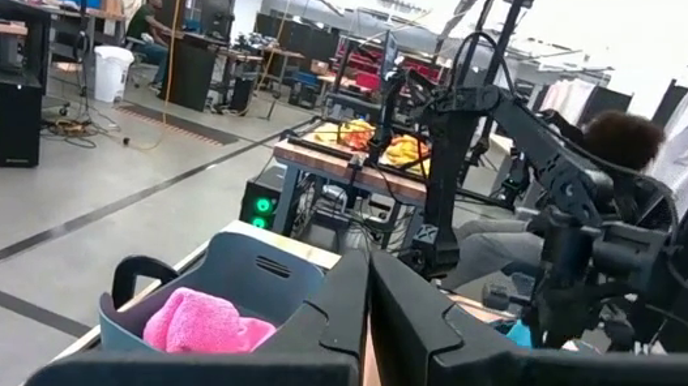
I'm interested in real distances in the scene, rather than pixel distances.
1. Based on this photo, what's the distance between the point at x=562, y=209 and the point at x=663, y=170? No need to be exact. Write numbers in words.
Three hundred thirty-eight centimetres.
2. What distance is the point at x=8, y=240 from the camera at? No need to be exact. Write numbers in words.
Two hundred ten centimetres.
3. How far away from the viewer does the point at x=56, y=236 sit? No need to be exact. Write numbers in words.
Two hundred twenty-six centimetres.
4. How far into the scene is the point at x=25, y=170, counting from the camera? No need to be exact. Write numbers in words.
Two hundred eighty-six centimetres.
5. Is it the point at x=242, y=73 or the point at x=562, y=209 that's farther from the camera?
The point at x=242, y=73.
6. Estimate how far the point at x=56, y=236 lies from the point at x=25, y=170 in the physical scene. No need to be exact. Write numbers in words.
Ninety-seven centimetres.
